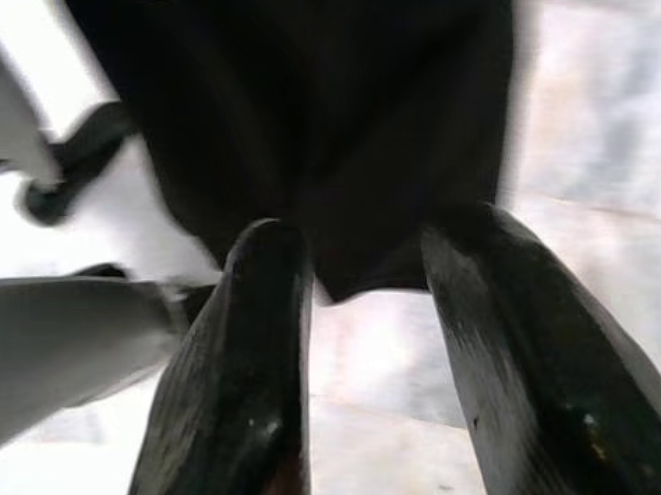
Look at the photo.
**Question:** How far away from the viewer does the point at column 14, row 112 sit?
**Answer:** 50.5 cm or so.

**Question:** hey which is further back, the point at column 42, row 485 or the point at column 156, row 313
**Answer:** The point at column 42, row 485 is the more distant one.

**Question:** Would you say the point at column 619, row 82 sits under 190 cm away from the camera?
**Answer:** yep

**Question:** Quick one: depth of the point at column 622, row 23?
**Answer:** Approximately 82.1 cm.

